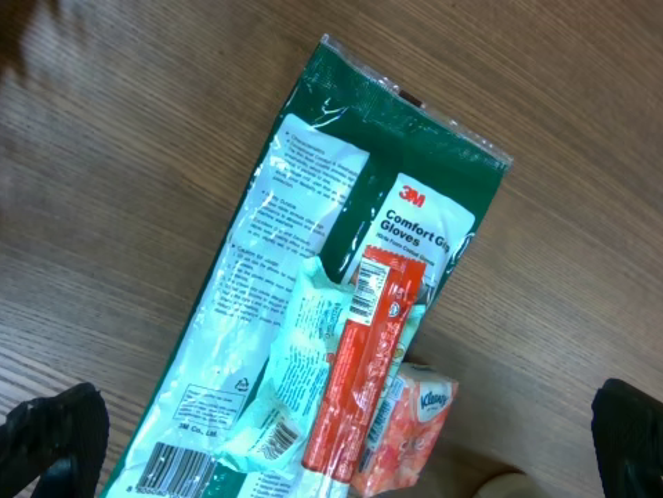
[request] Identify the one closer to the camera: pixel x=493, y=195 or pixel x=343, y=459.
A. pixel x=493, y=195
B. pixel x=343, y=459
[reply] B. pixel x=343, y=459
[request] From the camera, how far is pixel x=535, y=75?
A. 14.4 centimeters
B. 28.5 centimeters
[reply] B. 28.5 centimeters
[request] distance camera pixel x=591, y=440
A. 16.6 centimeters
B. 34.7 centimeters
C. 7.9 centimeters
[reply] C. 7.9 centimeters
